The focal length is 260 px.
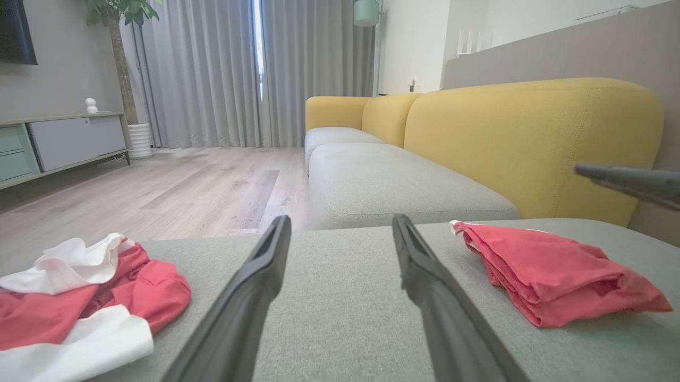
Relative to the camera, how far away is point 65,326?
0.20 metres

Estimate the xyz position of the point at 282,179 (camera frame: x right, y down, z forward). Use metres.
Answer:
(-0.462, -0.185, 2.080)

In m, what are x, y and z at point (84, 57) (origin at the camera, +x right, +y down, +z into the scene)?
(-2.375, -1.353, 2.260)

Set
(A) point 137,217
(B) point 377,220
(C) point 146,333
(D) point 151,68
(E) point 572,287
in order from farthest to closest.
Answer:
(D) point 151,68 > (A) point 137,217 > (B) point 377,220 > (E) point 572,287 > (C) point 146,333

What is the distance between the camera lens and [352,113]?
2741 mm

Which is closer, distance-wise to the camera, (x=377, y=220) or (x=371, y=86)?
(x=377, y=220)

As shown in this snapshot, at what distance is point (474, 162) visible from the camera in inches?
38.18

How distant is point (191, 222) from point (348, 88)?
2.85 meters

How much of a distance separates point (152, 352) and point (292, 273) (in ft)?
0.51

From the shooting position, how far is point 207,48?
3.11 meters

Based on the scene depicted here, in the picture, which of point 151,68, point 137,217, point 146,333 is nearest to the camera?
point 146,333

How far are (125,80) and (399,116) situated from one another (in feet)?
9.09

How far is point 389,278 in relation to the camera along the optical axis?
31.2cm

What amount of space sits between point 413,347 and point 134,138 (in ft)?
10.91

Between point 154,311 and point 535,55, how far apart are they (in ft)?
4.86

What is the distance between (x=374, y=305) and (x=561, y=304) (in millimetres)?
183

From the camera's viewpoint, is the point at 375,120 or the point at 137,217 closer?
the point at 137,217

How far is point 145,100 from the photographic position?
3.17 meters

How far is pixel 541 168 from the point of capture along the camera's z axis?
69.5 cm

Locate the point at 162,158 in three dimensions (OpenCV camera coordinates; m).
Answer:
(-1.911, -0.471, 2.740)

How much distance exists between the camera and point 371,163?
1011 mm

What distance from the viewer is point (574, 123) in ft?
2.04

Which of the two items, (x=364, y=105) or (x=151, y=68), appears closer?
(x=364, y=105)
